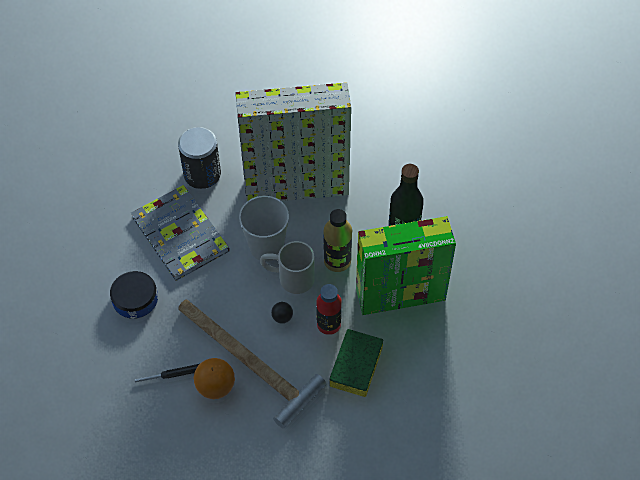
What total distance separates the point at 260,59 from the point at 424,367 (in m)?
0.784

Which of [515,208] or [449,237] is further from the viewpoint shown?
[515,208]

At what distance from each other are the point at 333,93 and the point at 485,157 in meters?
0.416

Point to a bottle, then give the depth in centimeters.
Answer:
(329, 310), 201.6 centimeters

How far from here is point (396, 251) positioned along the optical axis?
194.7cm

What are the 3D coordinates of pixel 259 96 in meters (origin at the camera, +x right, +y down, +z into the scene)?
(-0.107, -0.253, 2.031)

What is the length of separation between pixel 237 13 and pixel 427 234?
0.810 meters

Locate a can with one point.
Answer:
[199, 157]

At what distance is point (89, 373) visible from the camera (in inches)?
80.79

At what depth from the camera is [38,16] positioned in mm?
2502

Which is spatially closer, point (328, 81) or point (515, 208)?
point (515, 208)

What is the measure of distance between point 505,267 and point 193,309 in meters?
0.588

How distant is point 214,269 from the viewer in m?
2.164

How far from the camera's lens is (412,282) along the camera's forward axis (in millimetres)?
2041

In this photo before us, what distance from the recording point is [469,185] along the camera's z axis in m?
2.262

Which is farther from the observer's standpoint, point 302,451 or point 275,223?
point 275,223

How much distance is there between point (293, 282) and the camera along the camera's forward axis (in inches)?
82.66

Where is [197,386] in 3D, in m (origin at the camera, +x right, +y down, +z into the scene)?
(-0.212, 0.253, 1.990)

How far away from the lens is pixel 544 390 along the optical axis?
6.661 ft
